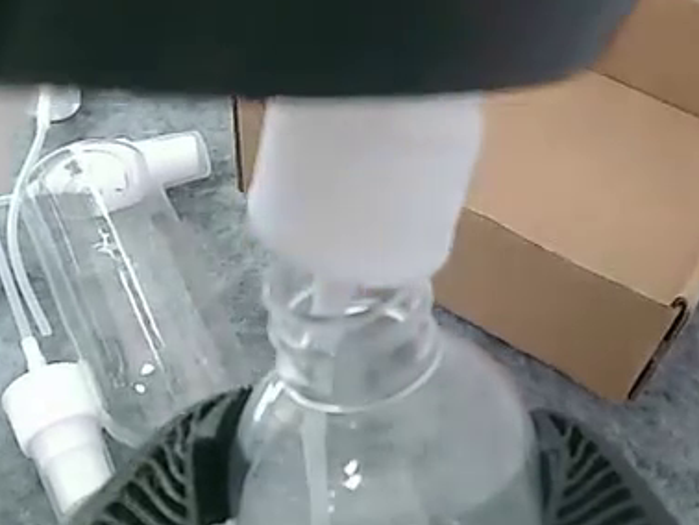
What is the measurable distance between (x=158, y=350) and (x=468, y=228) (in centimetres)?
10.2

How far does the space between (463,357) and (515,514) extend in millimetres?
22

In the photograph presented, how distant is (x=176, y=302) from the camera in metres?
0.268

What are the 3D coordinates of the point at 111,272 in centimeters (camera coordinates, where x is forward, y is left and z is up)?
(27.2, 7.6, -0.3)

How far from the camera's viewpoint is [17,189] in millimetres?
290

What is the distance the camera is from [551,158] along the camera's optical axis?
327 millimetres

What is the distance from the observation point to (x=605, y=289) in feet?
0.779

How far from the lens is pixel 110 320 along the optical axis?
0.859 feet

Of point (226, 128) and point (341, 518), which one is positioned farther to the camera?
point (226, 128)

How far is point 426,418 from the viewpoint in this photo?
0.360ft

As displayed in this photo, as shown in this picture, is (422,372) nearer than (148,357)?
Yes

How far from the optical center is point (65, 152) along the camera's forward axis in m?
0.291

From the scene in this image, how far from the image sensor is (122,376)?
251 mm

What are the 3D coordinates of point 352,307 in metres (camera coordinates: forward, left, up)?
(0.101, 0.000, -0.005)

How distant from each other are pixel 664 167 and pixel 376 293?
26.3 cm

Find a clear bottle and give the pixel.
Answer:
(367, 494)

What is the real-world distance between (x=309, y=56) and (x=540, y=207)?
0.863ft

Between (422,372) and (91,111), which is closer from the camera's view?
(422,372)
